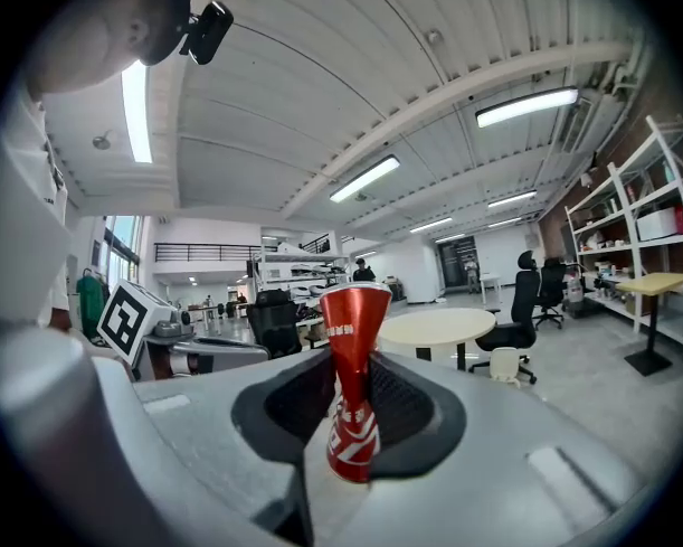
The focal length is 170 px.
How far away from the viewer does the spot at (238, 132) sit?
Looks like 126 cm.

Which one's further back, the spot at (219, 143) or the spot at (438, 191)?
The spot at (438, 191) is more distant.

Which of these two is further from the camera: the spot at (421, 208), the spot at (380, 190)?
That would be the spot at (421, 208).

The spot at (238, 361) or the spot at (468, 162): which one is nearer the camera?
Looks like the spot at (238, 361).

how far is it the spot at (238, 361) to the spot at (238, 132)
Somewhere around 210 cm.

